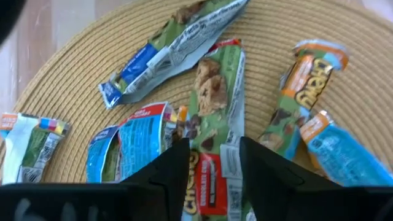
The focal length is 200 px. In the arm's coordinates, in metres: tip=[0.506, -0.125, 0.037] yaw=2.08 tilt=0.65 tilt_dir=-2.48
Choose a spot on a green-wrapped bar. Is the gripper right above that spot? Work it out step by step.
Green-wrapped bar: pixel (215, 116)
Spot straight below the gripper: (216, 148)
Error right in the picture: about 0.000 m
Error up in the picture: about 0.020 m
Picture right, in the arm's axes = (cos(yaw), sin(yaw)) = (cos(2.08), sin(2.08)) = (-0.487, 0.873)
Picture up, in the arm's axes = (-sin(yaw), cos(yaw)) = (-0.873, -0.487)
Move = error right * picture right + error up * picture up = 0.000 * (-0.487, 0.873) + 0.020 * (-0.873, -0.487) = (-0.017, -0.010) m
Goal = tip + move = (0.506, -0.125) + (-0.017, -0.010) = (0.489, -0.135) m
Distance to move = sqrt((-0.017)^2 + (-0.010)^2) = 0.01972 m
Lined up (within 0.02 m)? 0.01972 < 0.02, so yes
